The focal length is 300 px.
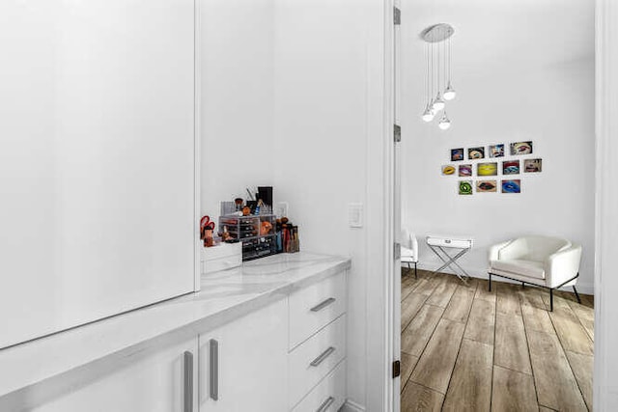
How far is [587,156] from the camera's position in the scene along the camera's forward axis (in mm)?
3648

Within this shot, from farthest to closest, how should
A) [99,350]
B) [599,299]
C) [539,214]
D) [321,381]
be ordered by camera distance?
[539,214] → [321,381] → [599,299] → [99,350]

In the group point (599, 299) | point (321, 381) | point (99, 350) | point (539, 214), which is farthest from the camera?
point (539, 214)

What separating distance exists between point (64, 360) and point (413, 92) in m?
4.54

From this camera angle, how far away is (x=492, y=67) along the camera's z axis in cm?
374

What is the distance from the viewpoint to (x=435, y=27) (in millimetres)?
2777

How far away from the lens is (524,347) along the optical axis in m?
2.38

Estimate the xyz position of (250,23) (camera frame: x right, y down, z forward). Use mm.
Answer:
(-362, -1130, 1828)

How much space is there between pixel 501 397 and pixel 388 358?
885mm

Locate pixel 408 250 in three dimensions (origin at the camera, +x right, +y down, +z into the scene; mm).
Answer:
(1471, 654, 4344)

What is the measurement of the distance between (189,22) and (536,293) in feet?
15.0

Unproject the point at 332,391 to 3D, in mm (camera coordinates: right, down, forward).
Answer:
(119, 930, 1480)

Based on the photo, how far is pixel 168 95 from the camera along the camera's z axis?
40.0 inches

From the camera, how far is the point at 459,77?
399 centimetres

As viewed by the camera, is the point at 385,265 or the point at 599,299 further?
the point at 385,265

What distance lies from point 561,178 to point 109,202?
16.0ft

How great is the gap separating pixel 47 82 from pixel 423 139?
4932mm

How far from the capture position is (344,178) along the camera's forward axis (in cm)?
163

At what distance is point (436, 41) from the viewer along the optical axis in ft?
9.92

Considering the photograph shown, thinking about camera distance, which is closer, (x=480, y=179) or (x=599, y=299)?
(x=599, y=299)

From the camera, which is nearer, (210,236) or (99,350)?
(99,350)

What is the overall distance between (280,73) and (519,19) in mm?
2353

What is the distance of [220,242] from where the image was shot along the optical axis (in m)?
1.48
